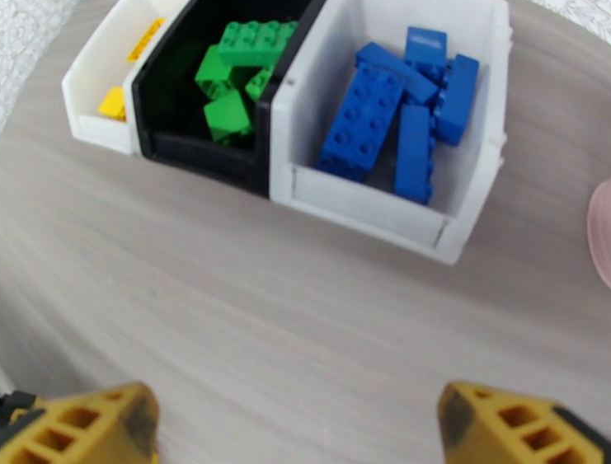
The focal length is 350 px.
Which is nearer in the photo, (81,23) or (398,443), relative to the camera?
(398,443)

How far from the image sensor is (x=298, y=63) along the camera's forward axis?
0.18 m

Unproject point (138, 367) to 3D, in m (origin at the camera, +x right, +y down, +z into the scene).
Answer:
(-0.139, 0.112, 0.245)

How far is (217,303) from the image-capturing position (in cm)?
24.1

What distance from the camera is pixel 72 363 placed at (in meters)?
0.26

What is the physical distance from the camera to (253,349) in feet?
0.75

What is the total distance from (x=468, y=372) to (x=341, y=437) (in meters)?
0.10

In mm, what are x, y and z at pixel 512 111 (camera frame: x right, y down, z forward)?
(165, -96, 223)

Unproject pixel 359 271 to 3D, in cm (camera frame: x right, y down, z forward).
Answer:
(3.5, 2.6, 22.5)

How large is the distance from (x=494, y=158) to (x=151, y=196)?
0.26 metres

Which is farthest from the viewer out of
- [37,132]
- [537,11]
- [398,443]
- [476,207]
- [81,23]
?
[81,23]

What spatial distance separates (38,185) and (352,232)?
386 millimetres

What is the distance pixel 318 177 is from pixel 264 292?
9.1 cm

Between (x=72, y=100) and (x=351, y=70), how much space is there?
265mm

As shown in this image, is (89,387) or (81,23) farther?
(81,23)

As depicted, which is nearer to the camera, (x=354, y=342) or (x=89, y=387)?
(x=354, y=342)

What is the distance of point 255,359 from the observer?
0.23m

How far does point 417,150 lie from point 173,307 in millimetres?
207

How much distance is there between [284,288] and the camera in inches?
9.17

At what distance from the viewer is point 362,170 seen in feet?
0.67

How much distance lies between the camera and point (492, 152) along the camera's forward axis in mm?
145

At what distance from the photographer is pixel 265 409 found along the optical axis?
0.22 m

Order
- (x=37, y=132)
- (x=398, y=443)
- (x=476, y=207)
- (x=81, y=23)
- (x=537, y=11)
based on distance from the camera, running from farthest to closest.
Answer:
(x=81, y=23), (x=37, y=132), (x=537, y=11), (x=398, y=443), (x=476, y=207)
